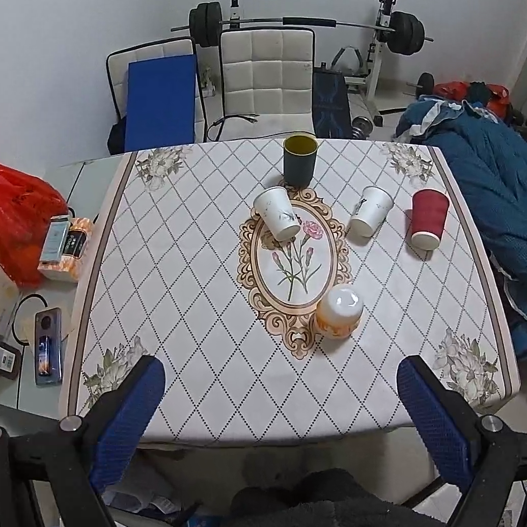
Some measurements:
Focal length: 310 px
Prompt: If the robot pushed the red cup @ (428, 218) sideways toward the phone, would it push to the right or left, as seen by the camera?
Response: left

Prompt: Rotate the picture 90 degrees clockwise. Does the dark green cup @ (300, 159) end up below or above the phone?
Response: below

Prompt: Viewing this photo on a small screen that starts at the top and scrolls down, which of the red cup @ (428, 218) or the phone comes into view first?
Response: the red cup

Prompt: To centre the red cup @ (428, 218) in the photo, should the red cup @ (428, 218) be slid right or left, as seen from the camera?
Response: left

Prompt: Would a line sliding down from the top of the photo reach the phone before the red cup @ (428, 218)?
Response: no

